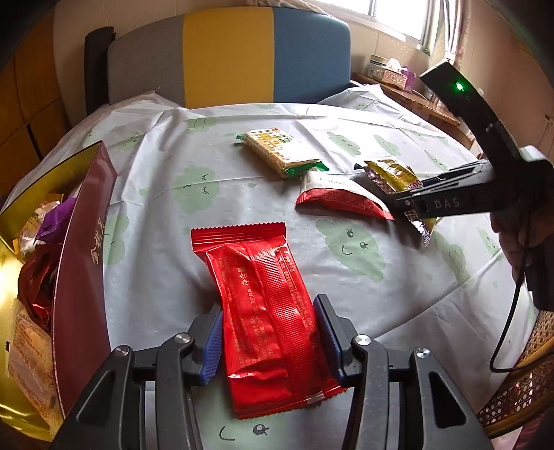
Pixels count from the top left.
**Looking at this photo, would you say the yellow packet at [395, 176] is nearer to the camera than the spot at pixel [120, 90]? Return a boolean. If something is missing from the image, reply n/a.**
True

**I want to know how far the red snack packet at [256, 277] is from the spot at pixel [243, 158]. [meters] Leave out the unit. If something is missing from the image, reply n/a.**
0.157

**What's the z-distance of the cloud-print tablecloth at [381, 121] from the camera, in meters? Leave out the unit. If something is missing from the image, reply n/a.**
0.373

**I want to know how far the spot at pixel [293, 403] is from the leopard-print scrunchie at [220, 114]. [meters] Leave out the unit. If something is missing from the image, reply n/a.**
n/a

